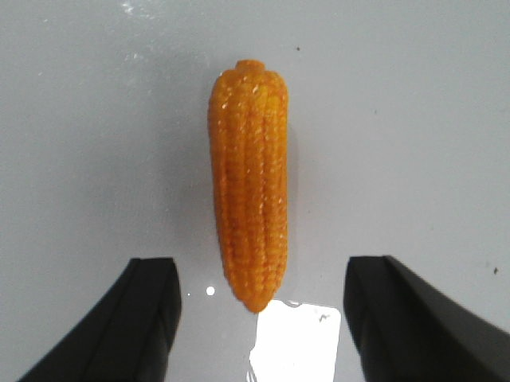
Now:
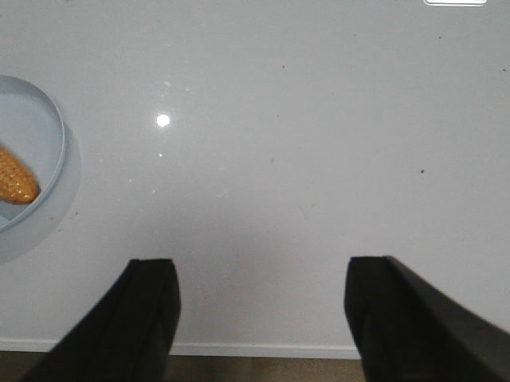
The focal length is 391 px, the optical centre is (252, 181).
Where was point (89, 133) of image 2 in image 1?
out of view
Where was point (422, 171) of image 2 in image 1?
[494, 269]
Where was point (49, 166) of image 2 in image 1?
out of view
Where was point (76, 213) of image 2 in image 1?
out of view
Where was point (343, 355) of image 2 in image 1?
out of view
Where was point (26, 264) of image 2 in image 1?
out of view
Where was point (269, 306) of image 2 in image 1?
out of view
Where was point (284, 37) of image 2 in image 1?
out of view
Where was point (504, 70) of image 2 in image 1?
out of view
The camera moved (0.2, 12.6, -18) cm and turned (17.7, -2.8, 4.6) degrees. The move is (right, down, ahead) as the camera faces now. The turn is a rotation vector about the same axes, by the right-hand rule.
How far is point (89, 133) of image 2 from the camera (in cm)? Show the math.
Match in image 1: out of view, so can't triangulate
Depth by eye ~ 41.8 cm
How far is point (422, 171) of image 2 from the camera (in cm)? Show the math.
Match in image 1: (494, 269)
Lens distortion: small
Without the rotation = (494, 269) rotated by (-17.7, 2.8, -4.6) degrees = (567, 391)
Parallax in y = 391 - 171 = 220 px
Pixels from centre = 391 - 181 = 210 px
Depth = (focal length * move down - pixels from centre * move ahead) / parallax = (391 * 12.6 - 210 * (-18)) / 220 = (4926.6 - (-3780)) / 220 = 8706.6 / 220 = 39.6 cm
